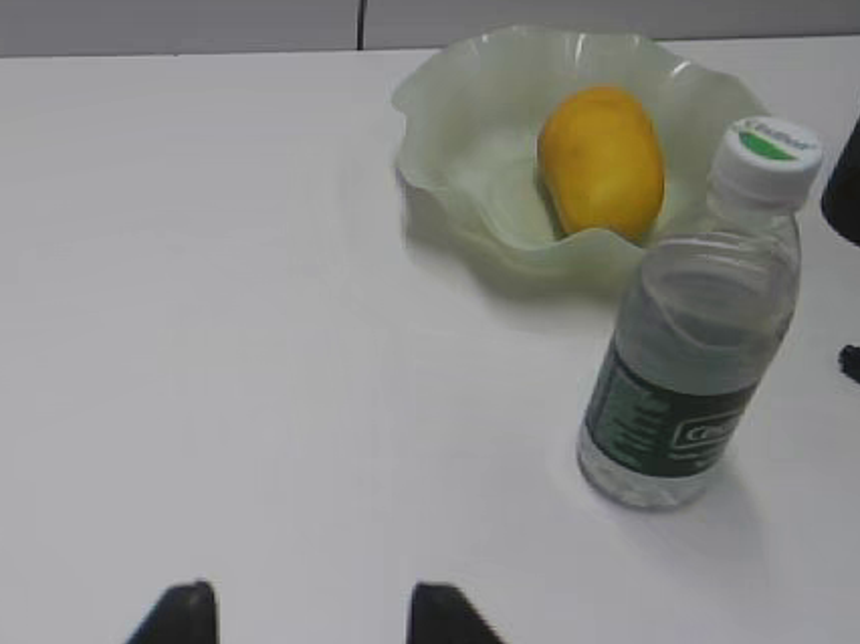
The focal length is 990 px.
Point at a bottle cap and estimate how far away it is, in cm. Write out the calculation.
Pixel: (768, 154)
Opposite edges: (752, 207), (781, 120)
Size in the image = √((781 − 752)² + (207 − 120)²) = 92 px
Actual size ≈ 3.1 cm
Depth = focal length × actual size / size in the image = 990 × 3.1 / 92 = 33.4 cm
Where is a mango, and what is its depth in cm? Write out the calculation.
Pixel: (598, 144)
Opposite edges: (540, 162), (663, 162)
Size in the image = 663 − 540 = 123 px
Actual size ≈ 6.5 cm
Depth = focal length × actual size / size in the image = 990 × 6.5 / 123 = 52.3 cm
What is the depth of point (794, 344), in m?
0.499
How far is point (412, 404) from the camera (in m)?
0.465
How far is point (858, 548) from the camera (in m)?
0.415
